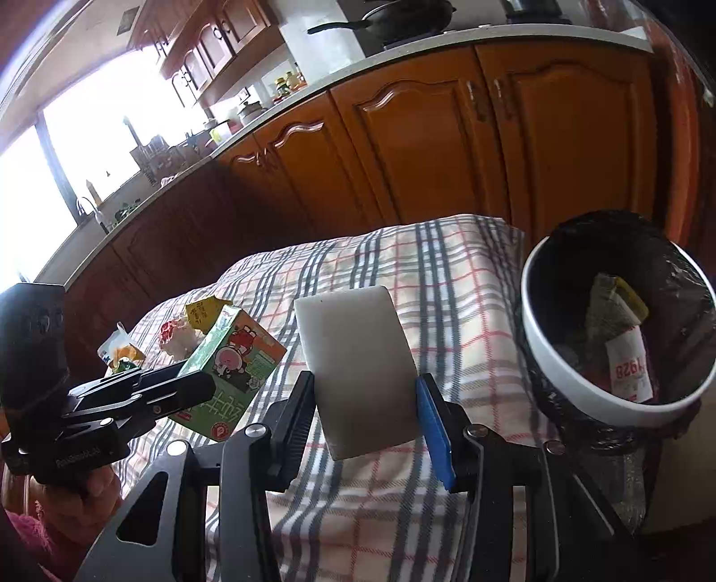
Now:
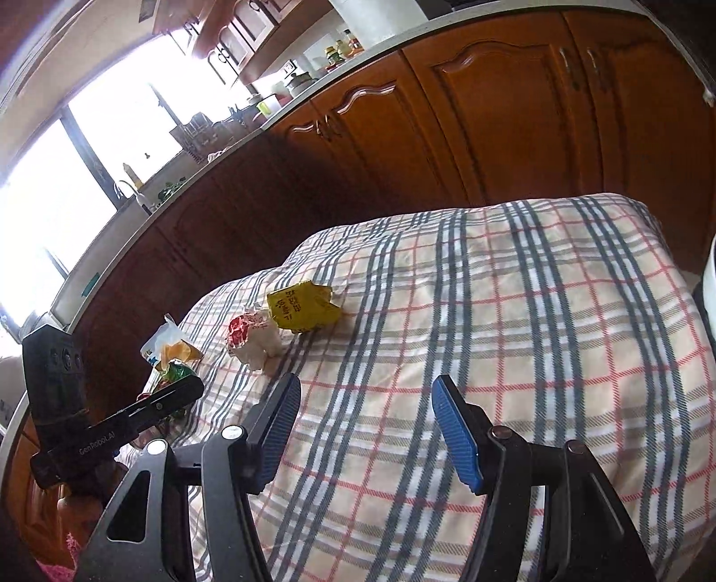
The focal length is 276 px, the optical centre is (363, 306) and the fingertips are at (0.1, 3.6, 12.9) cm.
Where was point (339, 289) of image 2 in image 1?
[237, 303]
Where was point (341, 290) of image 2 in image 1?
[238, 303]
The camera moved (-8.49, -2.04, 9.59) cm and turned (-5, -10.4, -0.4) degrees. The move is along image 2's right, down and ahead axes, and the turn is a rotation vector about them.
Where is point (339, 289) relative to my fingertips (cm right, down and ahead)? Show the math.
Same point in image 1: (237, 303)
Lens distortion: too large to triangulate
Depth by eye ≈ 29.4 cm
Right of the camera = (x - centre x) × depth / focal length = (339 - 363) × 29.4 / 276 = -2.6 cm
Down from the camera = (y - centre y) × depth / focal length = (289 - 306) × 29.4 / 276 = -1.8 cm
From the fingertips = (right, down, depth) - fingertips = (-2.6, -1.8, 29.4) - (0.1, 3.6, 12.9) = (-2.7, -5.4, 16.5) cm
Would the fingertips close on that exact spot? no
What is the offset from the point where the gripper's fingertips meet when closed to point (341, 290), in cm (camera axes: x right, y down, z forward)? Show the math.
Same point in image 1: (238, 303)
Lens distortion: too large to triangulate
Depth by eye ≈ 29.2 cm
Right of the camera = (x - centre x) × depth / focal length = (341 - 363) × 29.2 / 276 = -2.3 cm
Down from the camera = (y - centre y) × depth / focal length = (290 - 306) × 29.2 / 276 = -1.7 cm
From the fingertips = (right, down, depth) - fingertips = (-2.3, -1.7, 29.2) - (0.1, 3.6, 12.9) = (-2.4, -5.3, 16.3) cm
Would the fingertips close on that exact spot? no
